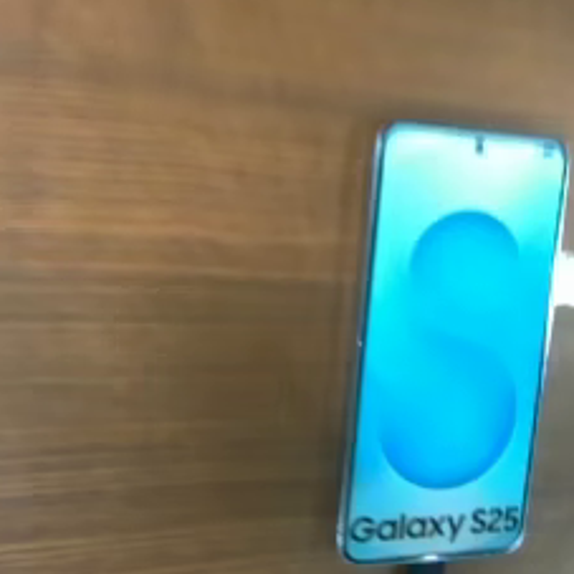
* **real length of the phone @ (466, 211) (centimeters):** 14.5
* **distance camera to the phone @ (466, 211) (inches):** 10.5
